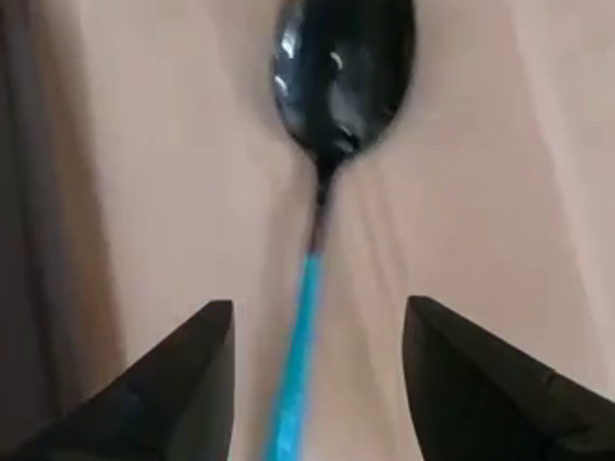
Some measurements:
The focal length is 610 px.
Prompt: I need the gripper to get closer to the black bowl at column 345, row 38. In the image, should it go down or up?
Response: Up

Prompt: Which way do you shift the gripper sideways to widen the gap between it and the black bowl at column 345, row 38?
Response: Left

